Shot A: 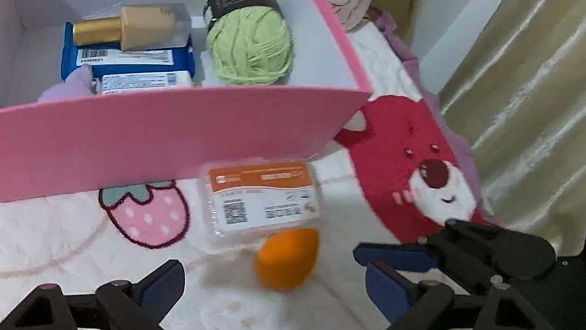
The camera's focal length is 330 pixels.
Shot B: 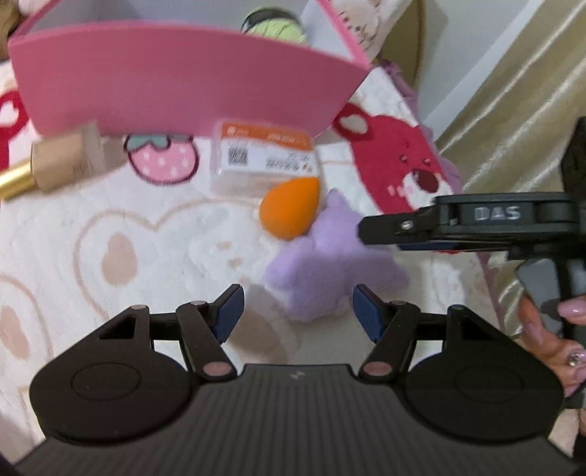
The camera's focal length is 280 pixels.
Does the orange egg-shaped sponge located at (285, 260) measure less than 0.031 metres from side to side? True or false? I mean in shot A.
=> False
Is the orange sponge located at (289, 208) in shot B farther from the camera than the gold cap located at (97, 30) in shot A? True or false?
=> False
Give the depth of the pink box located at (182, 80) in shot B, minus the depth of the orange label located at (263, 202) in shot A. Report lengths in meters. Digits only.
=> -0.081
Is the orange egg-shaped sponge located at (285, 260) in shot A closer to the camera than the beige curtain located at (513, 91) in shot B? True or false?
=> True
